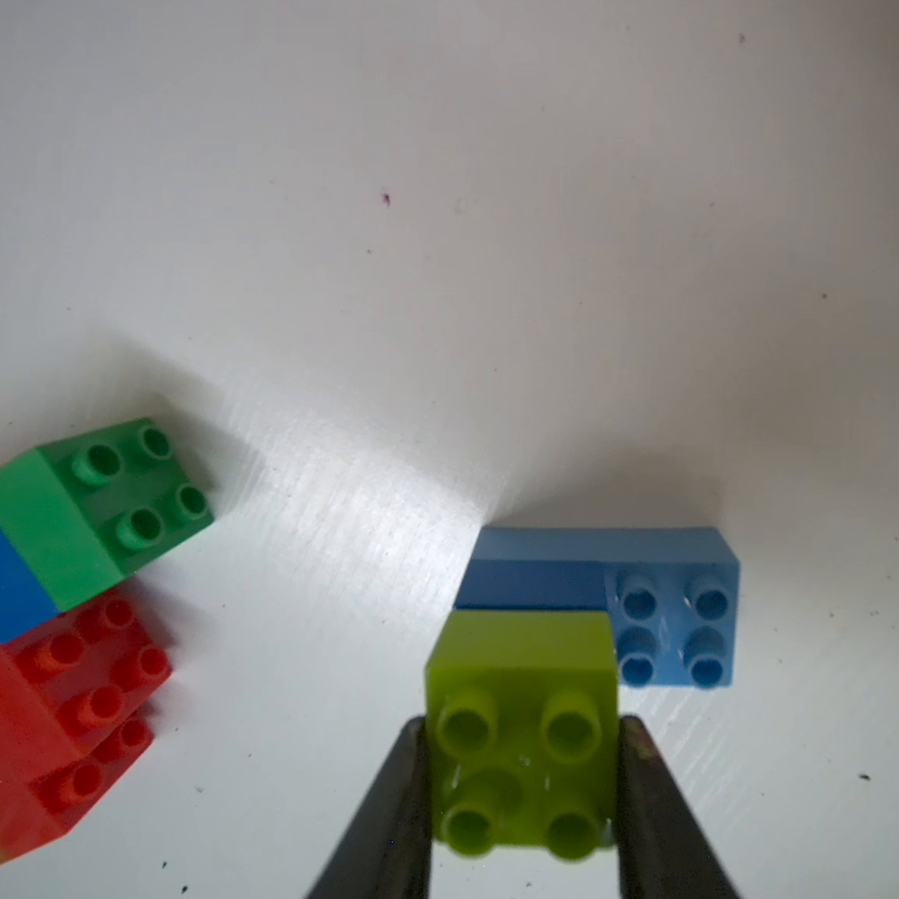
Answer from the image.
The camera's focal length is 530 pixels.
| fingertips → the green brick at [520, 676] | 23mm |
